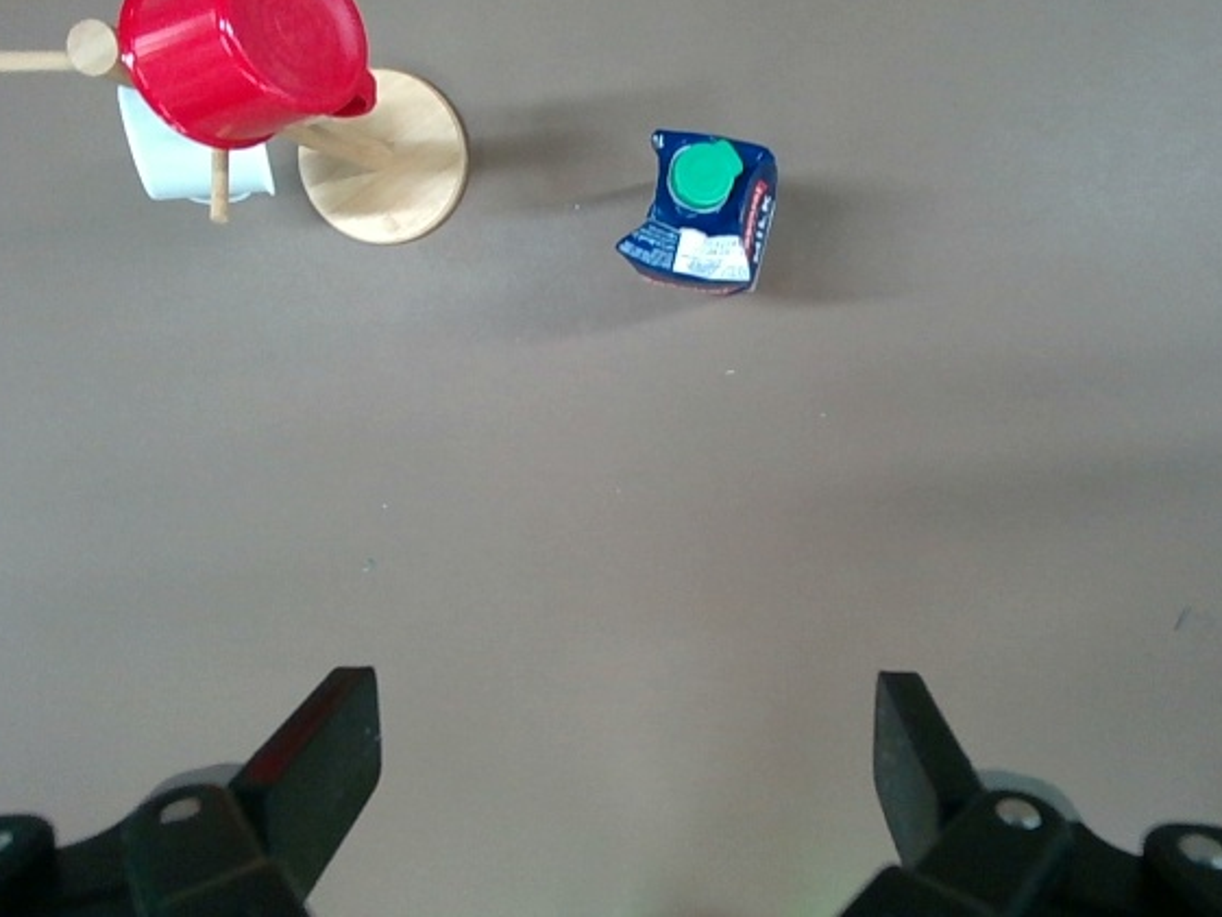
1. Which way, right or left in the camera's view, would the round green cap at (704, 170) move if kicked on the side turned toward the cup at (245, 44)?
right
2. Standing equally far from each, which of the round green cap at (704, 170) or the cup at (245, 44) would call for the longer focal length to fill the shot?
the round green cap
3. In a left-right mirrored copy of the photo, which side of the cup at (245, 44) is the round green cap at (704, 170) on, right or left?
left
